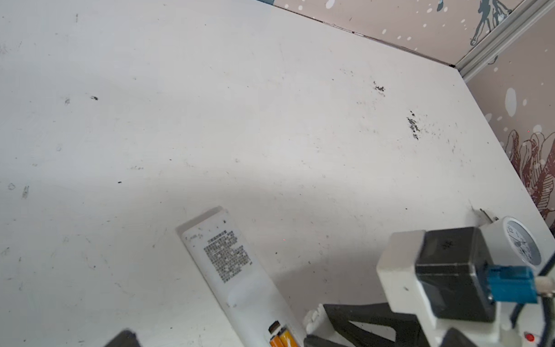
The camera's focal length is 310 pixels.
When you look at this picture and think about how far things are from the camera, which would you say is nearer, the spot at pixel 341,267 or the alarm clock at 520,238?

spot at pixel 341,267

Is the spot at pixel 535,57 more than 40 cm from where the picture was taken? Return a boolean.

true

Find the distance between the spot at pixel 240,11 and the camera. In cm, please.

50.2

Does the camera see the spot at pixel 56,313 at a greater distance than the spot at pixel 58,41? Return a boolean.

false

